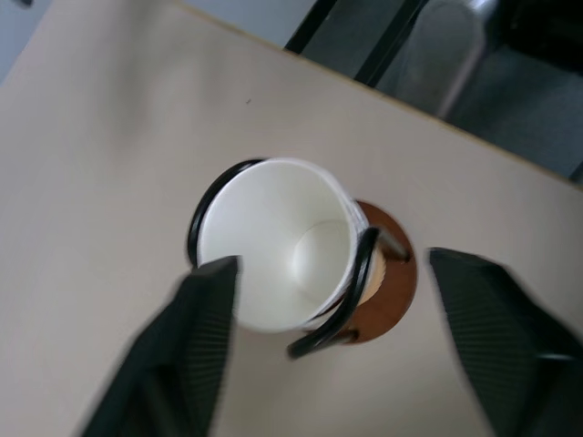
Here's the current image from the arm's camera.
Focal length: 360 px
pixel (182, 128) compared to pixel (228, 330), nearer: pixel (228, 330)
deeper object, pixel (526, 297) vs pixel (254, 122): pixel (254, 122)
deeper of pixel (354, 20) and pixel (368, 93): pixel (354, 20)
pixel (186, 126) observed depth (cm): 31.4
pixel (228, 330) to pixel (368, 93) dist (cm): 22.3
